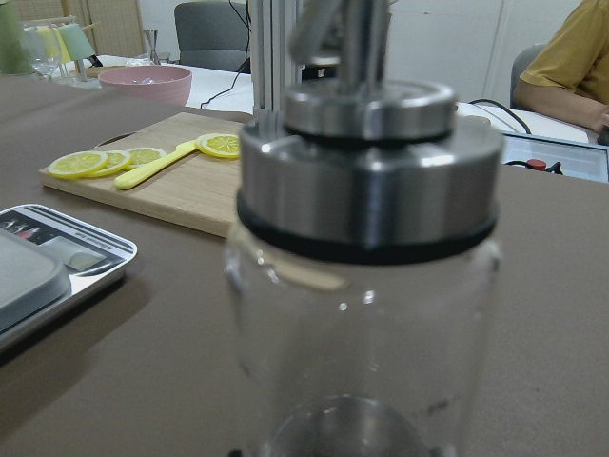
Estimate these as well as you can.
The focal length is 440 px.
When point [66, 269] and point [463, 69] are compared by distance to the camera, the closer is point [66, 269].
Between point [197, 153] and point [516, 46], the one that comes first in depth is point [197, 153].
